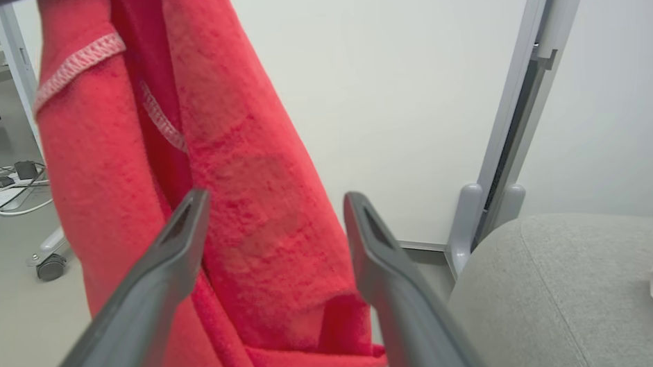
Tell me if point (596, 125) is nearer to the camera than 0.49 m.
nope
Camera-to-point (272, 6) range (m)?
0.571 m
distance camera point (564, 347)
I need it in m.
0.305 m
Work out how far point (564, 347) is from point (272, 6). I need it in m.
0.593 m
